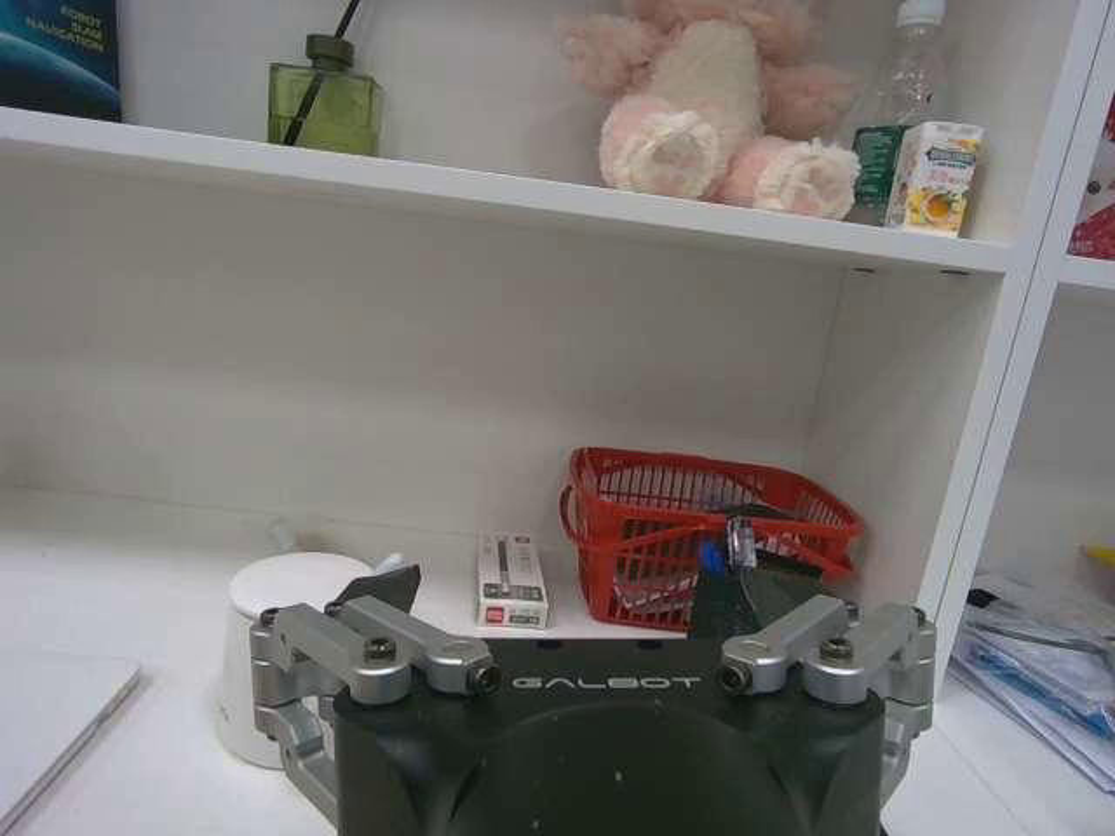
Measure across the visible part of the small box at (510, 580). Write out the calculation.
Real span: about 5.6 cm
Edges: (478, 580), (544, 580)
Apparent span = 544 - 478 = 66 px
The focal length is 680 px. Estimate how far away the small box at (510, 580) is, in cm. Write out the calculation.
Distance = focal length * real span / apparent span = 680 * 5.6 / 66 = 57.7 cm
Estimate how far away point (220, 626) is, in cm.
48.9
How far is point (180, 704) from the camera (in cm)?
40.5
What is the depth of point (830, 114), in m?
0.53
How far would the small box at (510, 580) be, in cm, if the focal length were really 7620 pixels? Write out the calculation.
Distance = focal length * real span / apparent span = 7620 * 5.6 / 66 = 646.5 cm
